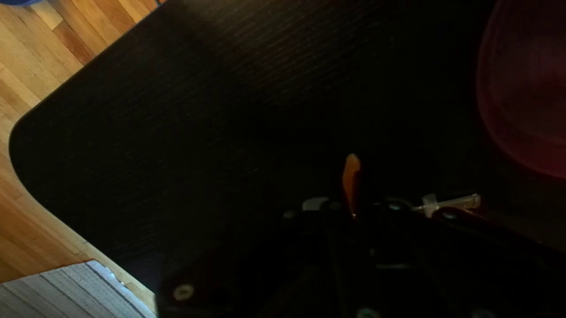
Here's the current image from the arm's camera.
Locate the black table and estimate the distance from the camera (centimeters).
(x=177, y=111), 25.6 centimetres

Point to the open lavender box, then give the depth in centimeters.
No open lavender box visible.

Is the spot at (x=58, y=198) more in the foreground than the spot at (x=448, y=168)? (yes/no)
No.

From where the camera is, is the spot at (x=21, y=137) the more distant one compared to the spot at (x=122, y=26)? (yes/no)
No.

